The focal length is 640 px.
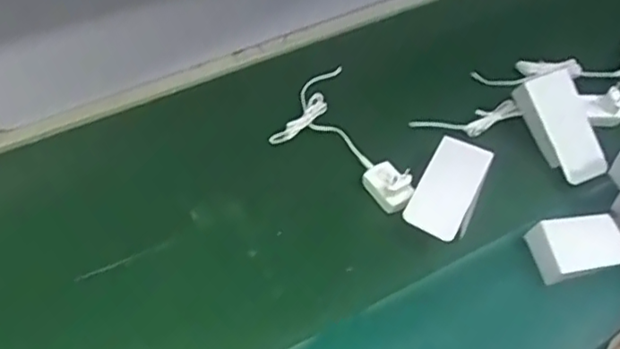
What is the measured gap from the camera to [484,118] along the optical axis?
85.1 centimetres

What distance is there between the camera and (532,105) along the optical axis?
2.708 feet

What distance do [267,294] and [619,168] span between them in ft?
1.436

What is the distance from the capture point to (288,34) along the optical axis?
0.980 meters

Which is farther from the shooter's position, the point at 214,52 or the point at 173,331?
the point at 214,52

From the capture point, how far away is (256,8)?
96.7 cm

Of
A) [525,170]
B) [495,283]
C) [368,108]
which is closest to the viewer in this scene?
[495,283]

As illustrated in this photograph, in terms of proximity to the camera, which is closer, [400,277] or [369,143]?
[400,277]

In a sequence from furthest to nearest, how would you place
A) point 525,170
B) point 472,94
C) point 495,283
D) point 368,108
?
point 368,108
point 472,94
point 525,170
point 495,283

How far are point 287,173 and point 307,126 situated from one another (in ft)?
0.226

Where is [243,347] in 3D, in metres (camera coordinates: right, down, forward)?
(-0.077, 0.200, 0.734)

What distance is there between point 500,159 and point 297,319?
328mm

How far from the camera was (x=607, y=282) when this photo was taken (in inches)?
27.19

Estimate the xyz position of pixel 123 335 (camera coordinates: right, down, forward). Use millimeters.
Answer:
(-215, 185, 731)

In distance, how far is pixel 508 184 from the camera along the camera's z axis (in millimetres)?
821

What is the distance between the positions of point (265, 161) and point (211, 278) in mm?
170

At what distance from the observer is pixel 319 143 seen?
2.689ft

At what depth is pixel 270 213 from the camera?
2.570ft

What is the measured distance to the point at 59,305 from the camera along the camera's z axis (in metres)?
0.732

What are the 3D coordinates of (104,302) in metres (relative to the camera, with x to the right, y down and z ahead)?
(-0.236, 0.148, 0.732)

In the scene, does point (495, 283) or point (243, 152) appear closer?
point (495, 283)

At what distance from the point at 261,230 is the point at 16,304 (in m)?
0.292

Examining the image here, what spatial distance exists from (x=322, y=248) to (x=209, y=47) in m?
0.356
